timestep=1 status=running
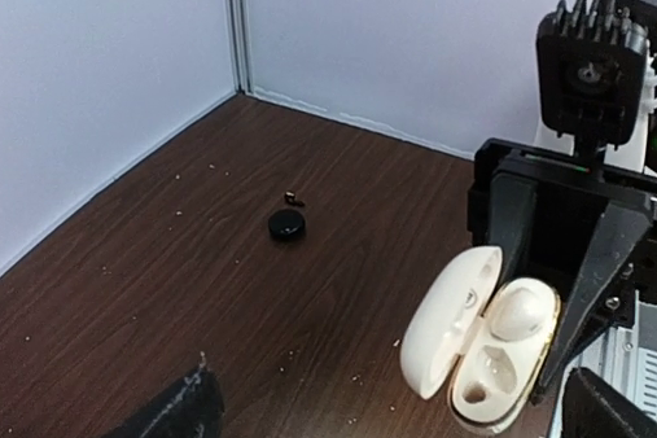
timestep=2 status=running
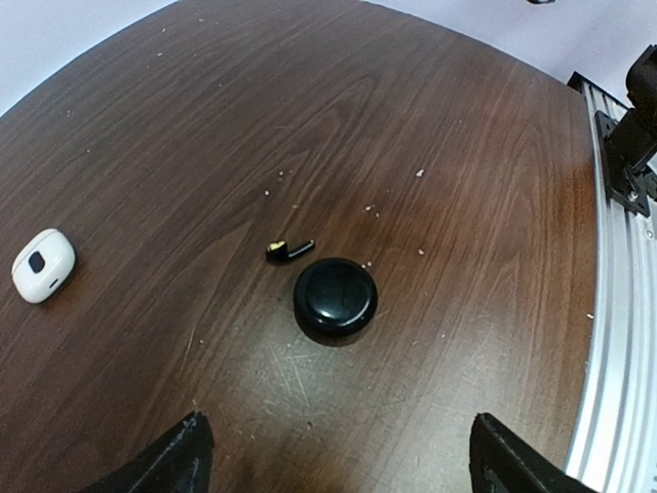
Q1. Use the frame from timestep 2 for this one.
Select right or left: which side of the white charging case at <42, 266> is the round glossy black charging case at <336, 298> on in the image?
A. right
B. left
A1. A

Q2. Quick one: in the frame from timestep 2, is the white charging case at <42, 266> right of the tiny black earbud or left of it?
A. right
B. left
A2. B

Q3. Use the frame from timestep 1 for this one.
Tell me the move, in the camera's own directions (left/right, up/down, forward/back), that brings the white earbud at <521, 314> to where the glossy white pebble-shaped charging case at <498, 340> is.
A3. Left: 0.007 metres, down: 0.008 metres and forward: 0.001 metres

